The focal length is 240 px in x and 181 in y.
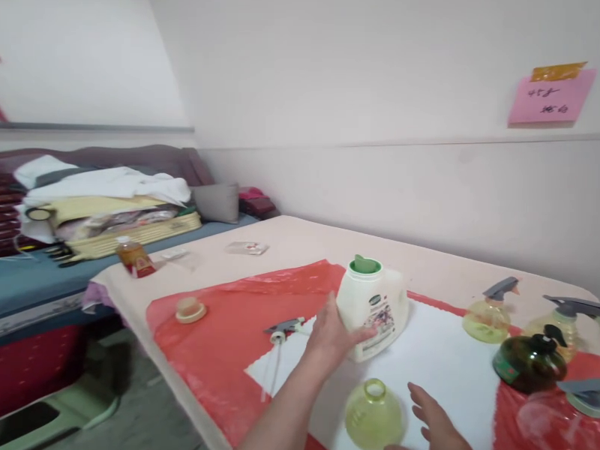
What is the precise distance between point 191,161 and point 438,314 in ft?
5.61

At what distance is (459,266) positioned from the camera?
2.253 feet

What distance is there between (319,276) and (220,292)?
0.28 meters

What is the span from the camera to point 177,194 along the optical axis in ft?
4.05

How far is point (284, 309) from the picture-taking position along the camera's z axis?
0.62m

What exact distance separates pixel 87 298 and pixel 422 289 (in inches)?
45.47

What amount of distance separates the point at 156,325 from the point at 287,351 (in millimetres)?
325

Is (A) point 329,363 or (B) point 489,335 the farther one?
(B) point 489,335

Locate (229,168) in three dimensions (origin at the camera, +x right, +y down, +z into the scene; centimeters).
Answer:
(-42.7, -48.2, 156.6)

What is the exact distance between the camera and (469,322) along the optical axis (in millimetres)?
478

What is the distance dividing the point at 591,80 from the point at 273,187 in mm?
1313

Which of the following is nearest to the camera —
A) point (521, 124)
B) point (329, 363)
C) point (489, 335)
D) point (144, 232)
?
point (329, 363)

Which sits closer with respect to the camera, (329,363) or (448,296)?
(329,363)

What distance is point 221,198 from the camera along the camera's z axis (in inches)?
52.24

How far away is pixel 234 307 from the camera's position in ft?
2.11

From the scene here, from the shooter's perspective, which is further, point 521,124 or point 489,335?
point 521,124

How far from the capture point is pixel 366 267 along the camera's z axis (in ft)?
1.20

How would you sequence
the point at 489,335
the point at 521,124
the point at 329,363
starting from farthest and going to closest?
the point at 521,124
the point at 489,335
the point at 329,363

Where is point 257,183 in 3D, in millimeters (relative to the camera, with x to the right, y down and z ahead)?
(-246, -344, 1504)

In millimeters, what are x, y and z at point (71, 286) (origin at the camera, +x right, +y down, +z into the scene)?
(-843, 308, 1053)

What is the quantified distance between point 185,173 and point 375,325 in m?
1.69

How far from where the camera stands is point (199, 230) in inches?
50.07

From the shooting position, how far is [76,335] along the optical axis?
904mm
